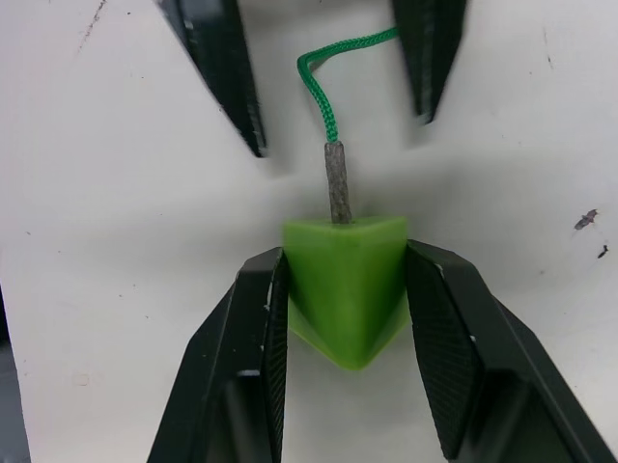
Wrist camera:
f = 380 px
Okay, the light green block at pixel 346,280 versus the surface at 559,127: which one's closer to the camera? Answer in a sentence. Depth-wise, of the light green block at pixel 346,280 and the surface at 559,127, the nearer is the light green block at pixel 346,280.
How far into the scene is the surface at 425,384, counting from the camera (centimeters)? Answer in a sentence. Along the camera's viewing axis, the surface at 425,384 is 8.1 centimeters out.
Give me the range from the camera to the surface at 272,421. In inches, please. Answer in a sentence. The estimated depth of the surface at 272,421 from the camera is 2.6 inches.
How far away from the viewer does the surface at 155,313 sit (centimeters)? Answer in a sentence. The surface at 155,313 sits 10.6 centimeters from the camera.
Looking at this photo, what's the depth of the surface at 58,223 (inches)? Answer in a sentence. The distance between the lens and the surface at 58,223 is 4.3 inches.
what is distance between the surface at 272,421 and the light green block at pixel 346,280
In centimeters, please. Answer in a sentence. Measured point to point, the surface at 272,421 and the light green block at pixel 346,280 are 3.1 centimeters apart.
